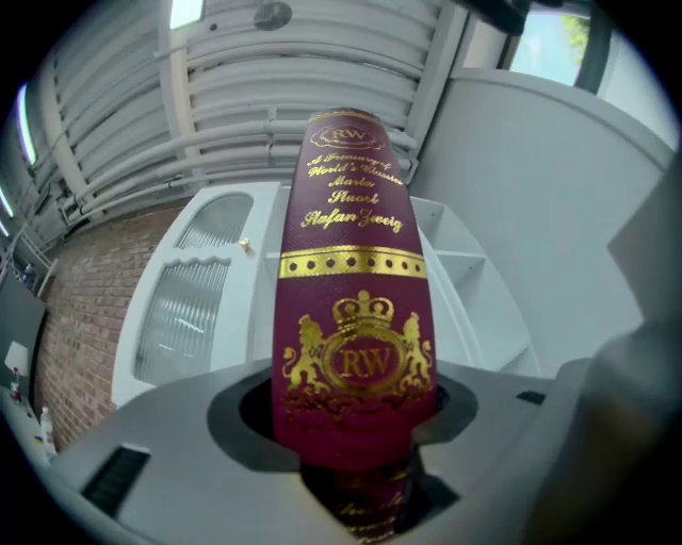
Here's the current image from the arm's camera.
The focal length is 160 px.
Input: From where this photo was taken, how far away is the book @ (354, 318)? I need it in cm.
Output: 5.9 cm
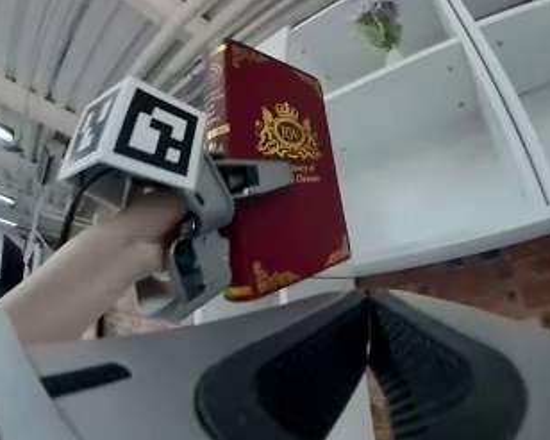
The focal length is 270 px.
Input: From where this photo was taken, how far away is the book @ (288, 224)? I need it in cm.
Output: 29.1 cm
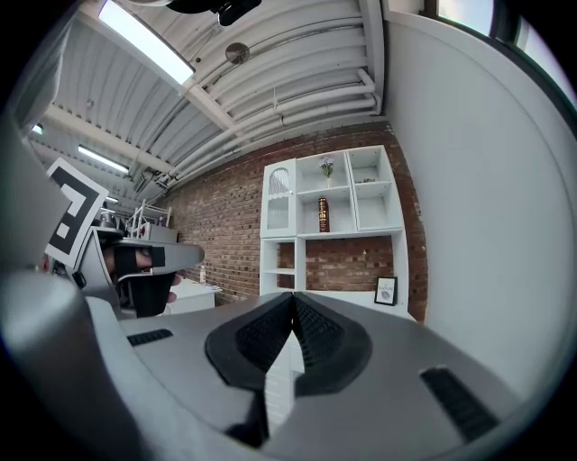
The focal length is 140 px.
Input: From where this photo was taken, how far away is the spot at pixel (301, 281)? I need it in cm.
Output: 97.8 cm
